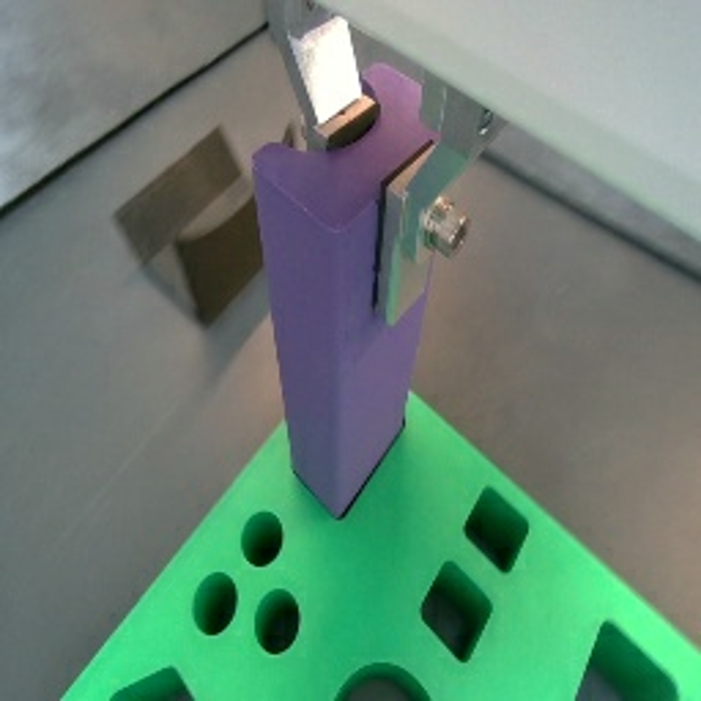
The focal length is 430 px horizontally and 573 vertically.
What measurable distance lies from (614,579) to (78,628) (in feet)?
0.969

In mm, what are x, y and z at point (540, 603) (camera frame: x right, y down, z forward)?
(96, 91, 205)

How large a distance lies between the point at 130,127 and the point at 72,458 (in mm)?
295

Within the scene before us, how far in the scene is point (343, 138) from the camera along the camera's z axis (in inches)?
4.97

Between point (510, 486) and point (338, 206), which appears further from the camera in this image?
point (510, 486)

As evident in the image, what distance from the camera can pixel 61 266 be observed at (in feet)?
1.234

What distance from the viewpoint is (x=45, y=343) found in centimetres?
34.0

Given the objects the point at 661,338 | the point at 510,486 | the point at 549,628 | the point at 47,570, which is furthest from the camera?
the point at 661,338

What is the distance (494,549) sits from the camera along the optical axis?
26.0 cm

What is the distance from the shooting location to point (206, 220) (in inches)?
15.28

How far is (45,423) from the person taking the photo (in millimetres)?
310

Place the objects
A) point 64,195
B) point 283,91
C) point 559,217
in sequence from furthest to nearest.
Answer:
point 283,91
point 64,195
point 559,217

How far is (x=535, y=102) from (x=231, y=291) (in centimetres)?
30.9

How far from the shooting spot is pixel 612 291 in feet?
1.151

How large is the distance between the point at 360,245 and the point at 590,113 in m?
0.065

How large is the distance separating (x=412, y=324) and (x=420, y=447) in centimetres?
7.9

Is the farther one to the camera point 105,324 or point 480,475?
point 105,324

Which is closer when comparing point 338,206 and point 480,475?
point 338,206

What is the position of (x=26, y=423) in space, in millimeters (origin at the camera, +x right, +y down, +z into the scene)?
(-231, 38, 310)

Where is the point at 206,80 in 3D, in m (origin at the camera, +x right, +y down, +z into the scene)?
(-0.159, -0.240, 0.500)

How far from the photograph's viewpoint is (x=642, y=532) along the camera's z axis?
0.876 ft

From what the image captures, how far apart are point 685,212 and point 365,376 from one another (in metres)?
0.116

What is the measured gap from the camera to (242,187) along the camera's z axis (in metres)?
0.406
